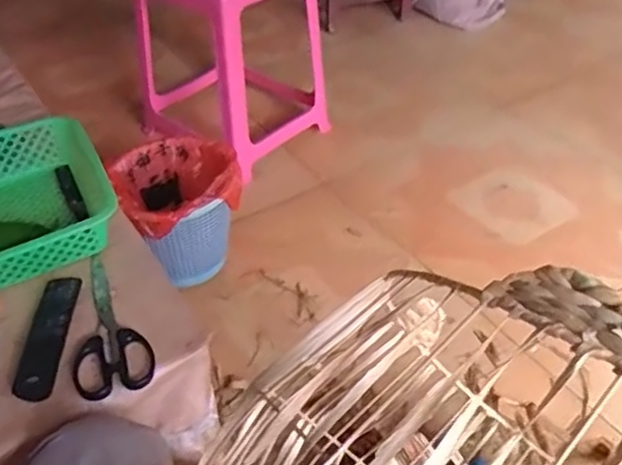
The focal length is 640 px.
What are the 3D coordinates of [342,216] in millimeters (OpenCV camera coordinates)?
(67, -36, 1387)

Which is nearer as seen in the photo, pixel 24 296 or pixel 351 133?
pixel 24 296

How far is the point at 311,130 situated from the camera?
1577mm

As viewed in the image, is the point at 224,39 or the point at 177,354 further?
the point at 224,39

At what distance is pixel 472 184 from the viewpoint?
1.464m

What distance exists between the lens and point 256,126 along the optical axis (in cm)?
164.3

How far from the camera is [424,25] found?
1990 mm

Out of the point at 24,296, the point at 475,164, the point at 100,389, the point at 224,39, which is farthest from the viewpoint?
the point at 475,164

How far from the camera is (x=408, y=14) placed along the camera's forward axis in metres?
2.080

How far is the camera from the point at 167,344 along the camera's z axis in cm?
64.1

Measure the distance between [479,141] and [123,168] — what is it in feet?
2.746

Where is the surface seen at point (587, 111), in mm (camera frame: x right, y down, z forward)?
(697, -308, 1675)

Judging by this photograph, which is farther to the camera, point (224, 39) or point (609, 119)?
point (609, 119)

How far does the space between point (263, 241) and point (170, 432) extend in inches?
27.94

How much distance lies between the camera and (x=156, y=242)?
1.099 metres

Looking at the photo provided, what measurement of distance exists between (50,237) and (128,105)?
1.124 meters

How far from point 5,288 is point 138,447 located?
0.901 feet

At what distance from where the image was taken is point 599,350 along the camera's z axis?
0.387m

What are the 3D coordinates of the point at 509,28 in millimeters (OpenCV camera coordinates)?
(611, -632, 2019)

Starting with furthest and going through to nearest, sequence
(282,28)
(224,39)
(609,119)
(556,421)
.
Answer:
(282,28), (609,119), (224,39), (556,421)

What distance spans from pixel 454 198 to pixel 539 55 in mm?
723

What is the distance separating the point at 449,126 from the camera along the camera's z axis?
157.7cm

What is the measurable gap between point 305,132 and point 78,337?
104.0 cm
